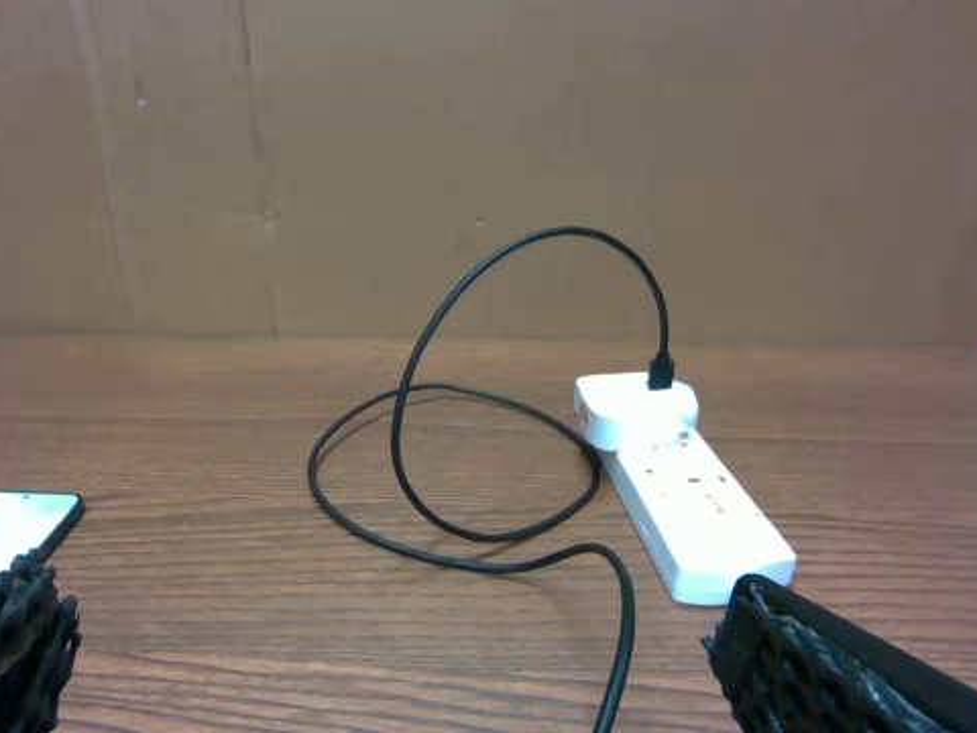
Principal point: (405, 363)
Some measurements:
What translation, in meters, carries the fingertip point onto the phone? Express it along the camera axes: x forward, y right, z down.
(0.290, -0.234, 0.058)
Locate the charger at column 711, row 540 in 3D relative to the camera. Output x, y, z in meters, where the axes are x forward, y right, z down.
(0.334, 0.155, 0.090)
